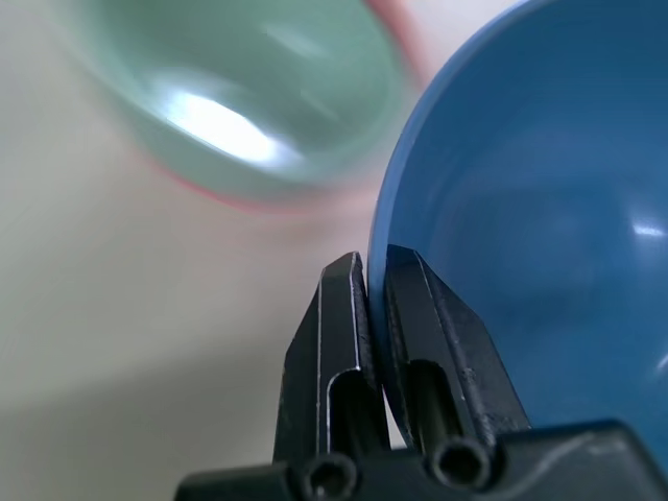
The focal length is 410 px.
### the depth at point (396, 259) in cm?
Approx. 8 cm

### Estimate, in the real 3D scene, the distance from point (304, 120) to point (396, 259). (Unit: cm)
Approx. 15 cm

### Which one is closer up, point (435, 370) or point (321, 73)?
Point (435, 370)

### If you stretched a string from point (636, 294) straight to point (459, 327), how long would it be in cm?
Approx. 11 cm

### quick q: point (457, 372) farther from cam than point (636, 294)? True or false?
False

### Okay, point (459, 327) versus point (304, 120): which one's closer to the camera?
Point (459, 327)

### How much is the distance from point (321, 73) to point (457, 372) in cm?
Approx. 19 cm

